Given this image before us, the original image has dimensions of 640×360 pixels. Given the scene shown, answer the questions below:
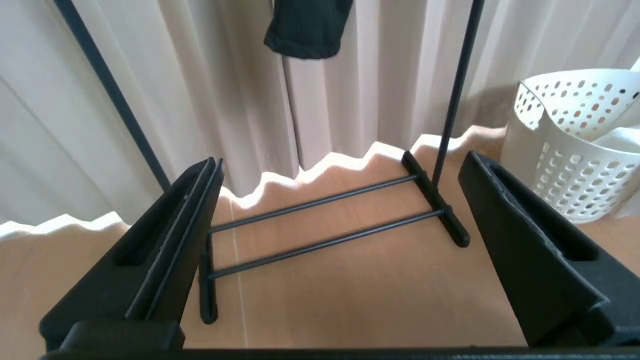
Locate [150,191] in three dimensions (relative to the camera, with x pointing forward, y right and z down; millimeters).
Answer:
(1089, -562, 35)

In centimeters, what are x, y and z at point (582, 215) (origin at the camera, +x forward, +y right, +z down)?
(92.0, 75.8, 9.9)

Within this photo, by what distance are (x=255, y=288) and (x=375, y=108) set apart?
70.5cm

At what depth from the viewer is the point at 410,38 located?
0.945 m

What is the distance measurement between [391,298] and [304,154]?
0.545 m

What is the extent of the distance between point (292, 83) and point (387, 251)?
1.872 ft

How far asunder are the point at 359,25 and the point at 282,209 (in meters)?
0.618

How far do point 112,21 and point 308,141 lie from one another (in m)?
0.624

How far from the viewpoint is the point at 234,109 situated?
963 millimetres

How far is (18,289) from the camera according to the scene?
3.306 feet

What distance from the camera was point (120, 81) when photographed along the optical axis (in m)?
0.813

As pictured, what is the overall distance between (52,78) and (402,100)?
98.5cm

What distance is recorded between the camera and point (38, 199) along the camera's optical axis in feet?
3.468

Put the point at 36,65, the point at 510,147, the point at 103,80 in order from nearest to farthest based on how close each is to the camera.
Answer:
the point at 103,80 → the point at 36,65 → the point at 510,147

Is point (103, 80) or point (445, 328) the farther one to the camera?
point (445, 328)

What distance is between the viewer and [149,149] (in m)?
0.709

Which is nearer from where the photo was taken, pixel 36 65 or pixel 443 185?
pixel 36 65

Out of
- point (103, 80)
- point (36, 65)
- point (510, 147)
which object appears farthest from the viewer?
point (510, 147)

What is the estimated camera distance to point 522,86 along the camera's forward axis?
0.972m

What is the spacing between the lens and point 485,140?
4.242 ft

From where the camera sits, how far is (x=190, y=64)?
832mm

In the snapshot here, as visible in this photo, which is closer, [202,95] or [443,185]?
[202,95]

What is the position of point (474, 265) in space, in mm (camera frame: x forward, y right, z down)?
(919, 445, 240)
